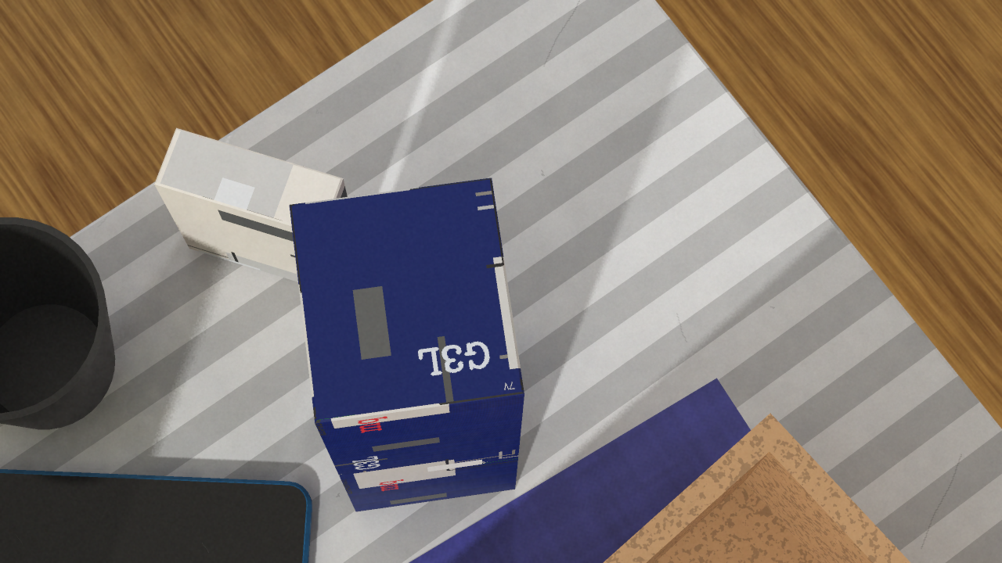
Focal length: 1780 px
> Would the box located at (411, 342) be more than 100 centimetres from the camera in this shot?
No.
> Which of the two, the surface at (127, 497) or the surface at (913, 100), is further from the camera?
The surface at (913, 100).
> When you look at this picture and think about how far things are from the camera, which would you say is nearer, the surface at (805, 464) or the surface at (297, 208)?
The surface at (297, 208).
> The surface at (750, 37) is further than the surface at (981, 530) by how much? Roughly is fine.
Approx. 95 centimetres.
